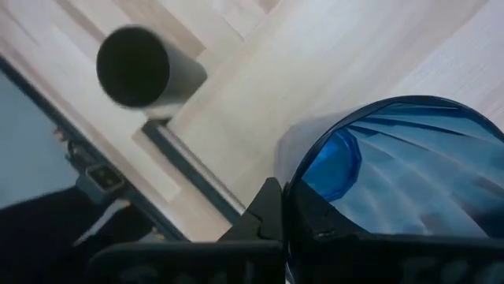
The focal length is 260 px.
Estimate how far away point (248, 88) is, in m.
0.206
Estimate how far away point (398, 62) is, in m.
0.188
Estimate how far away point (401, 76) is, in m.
0.190
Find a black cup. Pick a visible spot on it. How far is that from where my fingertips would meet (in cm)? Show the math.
Where the fingertips would meet: at (278, 187), depth ≈ 10.9 cm
Black cup: at (150, 76), depth ≈ 23.9 cm
Forward = object depth - fingertip depth = 23.9 - 10.9 = 13.0 cm
Right of the fingertips ≈ -10.7 cm
Down from the fingertips ≈ -8.2 cm
Total distance = √(forward² + right² + down²) = √(13.0² + (-10.7)² + (-8.2)²) = 18.7 cm
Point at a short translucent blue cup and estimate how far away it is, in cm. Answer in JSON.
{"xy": [399, 158], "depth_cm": 14.0}
